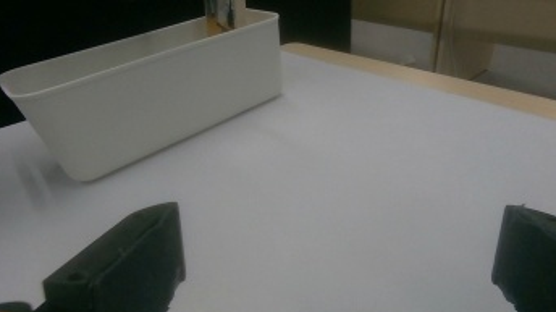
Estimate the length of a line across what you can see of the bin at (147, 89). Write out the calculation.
Actual size ≈ 25.9 cm
Edges: (36, 131), (279, 41)
Size in pixels = √((279 - 36)² + (131 - 41)²) = 259 px
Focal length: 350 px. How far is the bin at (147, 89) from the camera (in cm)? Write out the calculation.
Distance = focal length × actual size / size in pixels = 350 × 25.9 / 259 = 35.0 cm
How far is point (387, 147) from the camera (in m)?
0.342
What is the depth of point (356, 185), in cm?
30.1
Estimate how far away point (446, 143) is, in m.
0.339
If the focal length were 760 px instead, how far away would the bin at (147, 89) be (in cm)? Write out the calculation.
Distance = focal length × actual size / size in pixels = 760 × 25.9 / 259 = 76.0 cm
